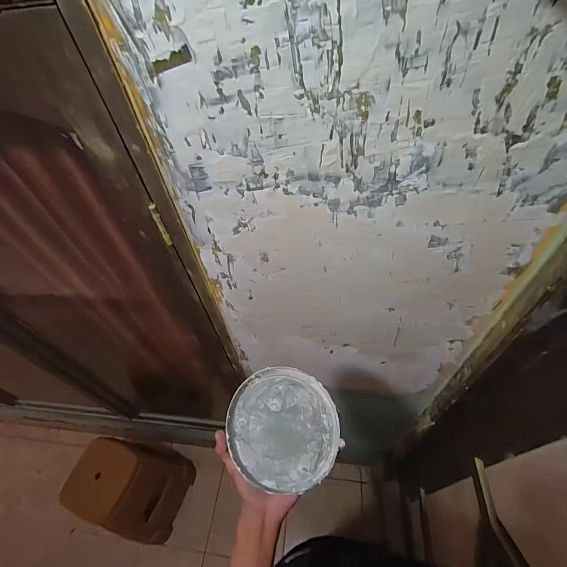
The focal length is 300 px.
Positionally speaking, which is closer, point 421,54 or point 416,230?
point 421,54

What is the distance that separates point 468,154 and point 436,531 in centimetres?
126.8

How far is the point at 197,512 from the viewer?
1609mm

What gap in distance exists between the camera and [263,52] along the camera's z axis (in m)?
0.317

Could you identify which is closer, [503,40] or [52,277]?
[503,40]

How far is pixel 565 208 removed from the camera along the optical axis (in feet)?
1.311

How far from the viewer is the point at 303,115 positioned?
14.14 inches

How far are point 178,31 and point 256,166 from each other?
160 mm

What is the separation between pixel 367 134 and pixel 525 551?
0.859 meters

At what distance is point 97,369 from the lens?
4.826 feet

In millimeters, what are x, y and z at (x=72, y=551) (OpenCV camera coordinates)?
(-1034, 1315, 1494)

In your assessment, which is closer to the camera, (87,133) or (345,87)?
(345,87)

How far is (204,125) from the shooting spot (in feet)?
1.256

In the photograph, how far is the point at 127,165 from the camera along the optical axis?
451 millimetres

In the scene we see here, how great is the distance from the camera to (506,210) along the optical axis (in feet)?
1.369

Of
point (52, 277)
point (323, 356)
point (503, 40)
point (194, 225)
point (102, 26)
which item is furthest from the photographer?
point (52, 277)

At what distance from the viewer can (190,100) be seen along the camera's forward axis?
36.1 cm

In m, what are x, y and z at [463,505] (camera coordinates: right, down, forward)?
(0.558, 0.688, 0.943)

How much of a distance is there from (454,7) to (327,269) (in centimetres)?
36.5

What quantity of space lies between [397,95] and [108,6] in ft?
1.011

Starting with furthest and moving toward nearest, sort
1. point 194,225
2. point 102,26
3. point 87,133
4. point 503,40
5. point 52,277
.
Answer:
point 52,277 → point 194,225 → point 87,133 → point 102,26 → point 503,40

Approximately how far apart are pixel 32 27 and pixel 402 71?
40.3 cm

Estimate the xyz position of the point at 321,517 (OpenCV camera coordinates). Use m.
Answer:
(0.169, 1.032, 1.342)
